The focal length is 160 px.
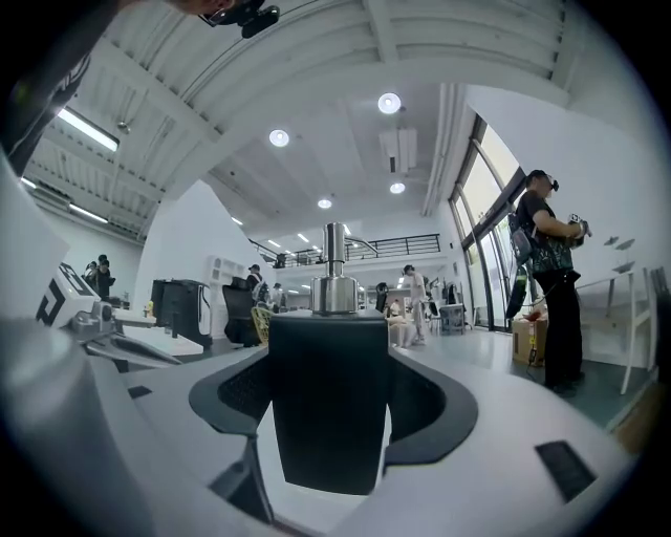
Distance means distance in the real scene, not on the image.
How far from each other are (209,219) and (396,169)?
218.69 inches

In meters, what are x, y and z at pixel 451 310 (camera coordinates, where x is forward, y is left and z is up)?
(3.520, -3.088, -1.054)

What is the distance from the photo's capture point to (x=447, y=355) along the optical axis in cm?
186.7

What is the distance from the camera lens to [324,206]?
19.727ft

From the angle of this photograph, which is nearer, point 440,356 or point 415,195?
point 440,356

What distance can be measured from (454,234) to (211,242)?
6.957 meters

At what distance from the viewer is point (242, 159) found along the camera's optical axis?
433.2cm

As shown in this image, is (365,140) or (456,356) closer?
(456,356)

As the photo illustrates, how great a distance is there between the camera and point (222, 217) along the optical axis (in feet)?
11.824

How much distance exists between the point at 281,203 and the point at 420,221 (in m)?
5.951

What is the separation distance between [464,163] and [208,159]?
5669 millimetres

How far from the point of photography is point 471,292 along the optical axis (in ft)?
12.377

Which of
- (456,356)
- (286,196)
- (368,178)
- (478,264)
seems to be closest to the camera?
(456,356)

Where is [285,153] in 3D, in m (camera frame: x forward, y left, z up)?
(4.237, 1.489, 3.691)

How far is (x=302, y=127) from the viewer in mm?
3416

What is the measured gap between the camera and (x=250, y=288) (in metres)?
2.079

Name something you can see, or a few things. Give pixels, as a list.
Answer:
- black dispenser (327,410)

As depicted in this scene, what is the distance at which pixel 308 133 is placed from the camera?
3.612m
